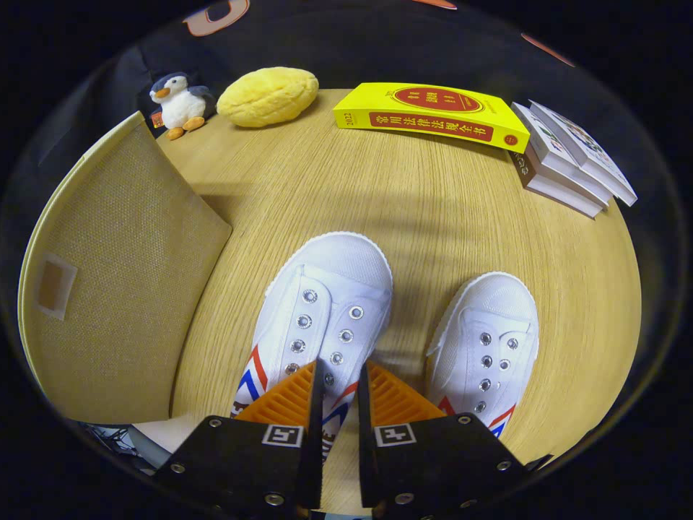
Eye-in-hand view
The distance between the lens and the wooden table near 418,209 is 224 millimeters.
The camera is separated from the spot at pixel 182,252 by 162 millimeters.
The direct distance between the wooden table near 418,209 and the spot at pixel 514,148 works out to 188 millimeters.
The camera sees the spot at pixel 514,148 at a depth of 219 millimeters.
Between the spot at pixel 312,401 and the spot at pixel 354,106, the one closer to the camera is the spot at pixel 312,401.
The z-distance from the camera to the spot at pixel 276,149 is 295 millimeters.
